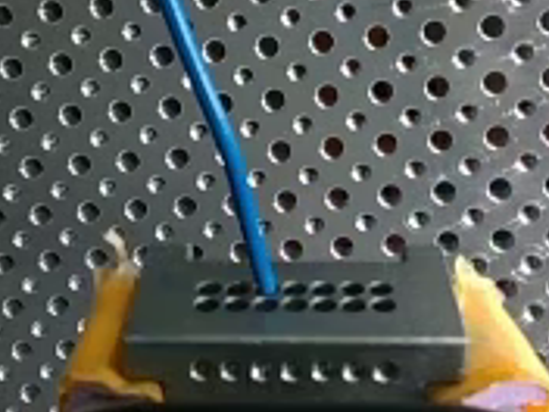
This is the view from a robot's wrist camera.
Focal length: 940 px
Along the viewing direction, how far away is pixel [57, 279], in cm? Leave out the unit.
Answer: 38.7
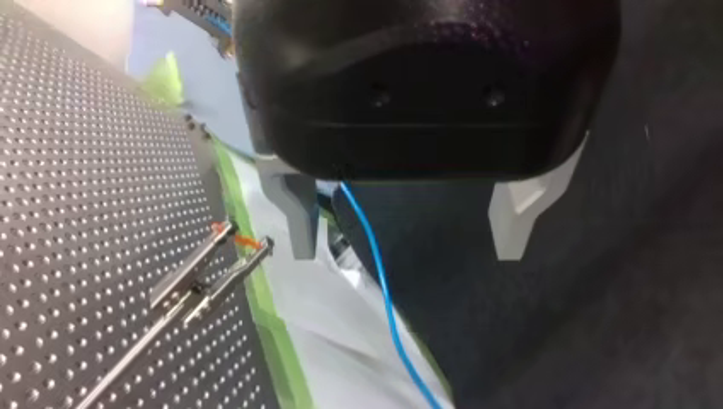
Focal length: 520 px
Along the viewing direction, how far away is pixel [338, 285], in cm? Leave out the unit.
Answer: 85.7
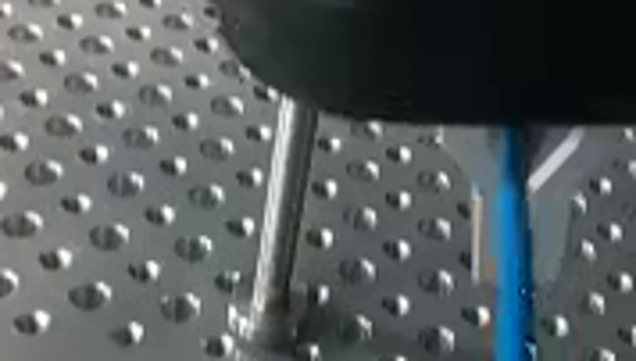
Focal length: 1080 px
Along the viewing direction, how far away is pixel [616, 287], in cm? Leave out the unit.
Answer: 28.2
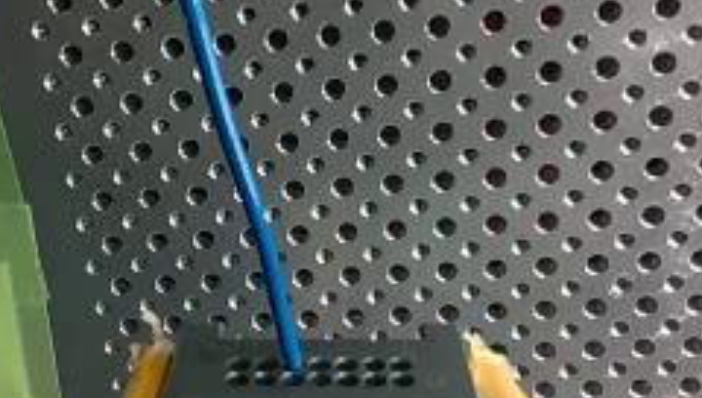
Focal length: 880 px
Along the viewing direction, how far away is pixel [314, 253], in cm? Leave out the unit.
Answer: 36.6
